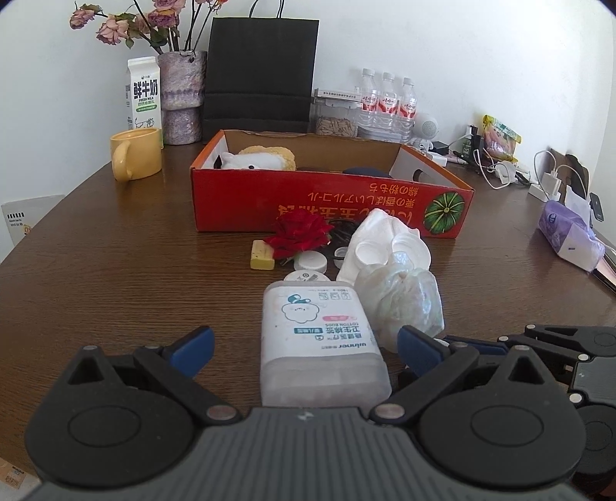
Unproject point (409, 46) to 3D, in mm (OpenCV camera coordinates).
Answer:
(301, -613, 631)

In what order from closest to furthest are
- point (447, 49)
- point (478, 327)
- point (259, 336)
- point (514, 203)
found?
1. point (259, 336)
2. point (478, 327)
3. point (514, 203)
4. point (447, 49)

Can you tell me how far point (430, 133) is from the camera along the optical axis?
738 mm

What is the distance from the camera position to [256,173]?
0.862ft

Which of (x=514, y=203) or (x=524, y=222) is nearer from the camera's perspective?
(x=524, y=222)

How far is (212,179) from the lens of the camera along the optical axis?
0.853 feet

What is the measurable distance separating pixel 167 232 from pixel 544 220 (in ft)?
2.073

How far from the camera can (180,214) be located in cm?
32.7

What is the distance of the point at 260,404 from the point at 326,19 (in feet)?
2.761

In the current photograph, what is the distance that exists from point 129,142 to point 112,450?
1.565 feet

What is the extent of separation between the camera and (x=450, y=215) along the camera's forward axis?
323 mm

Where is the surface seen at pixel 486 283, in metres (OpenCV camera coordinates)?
(0.198, 0.029, 0.272)

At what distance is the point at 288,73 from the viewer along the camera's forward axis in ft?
1.859

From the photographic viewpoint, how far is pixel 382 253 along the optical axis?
242 mm

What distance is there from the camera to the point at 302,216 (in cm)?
25.6

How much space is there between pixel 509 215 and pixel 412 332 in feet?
1.700

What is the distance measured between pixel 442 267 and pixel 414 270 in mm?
136

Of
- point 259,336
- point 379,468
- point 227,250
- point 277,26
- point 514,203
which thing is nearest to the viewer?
point 379,468

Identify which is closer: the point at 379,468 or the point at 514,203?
the point at 379,468

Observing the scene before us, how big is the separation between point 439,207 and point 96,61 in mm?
939

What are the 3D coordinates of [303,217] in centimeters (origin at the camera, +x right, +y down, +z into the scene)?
(-0.2, -3.6, 25.5)

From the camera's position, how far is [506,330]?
21.5cm

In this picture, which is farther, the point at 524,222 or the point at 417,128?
the point at 417,128
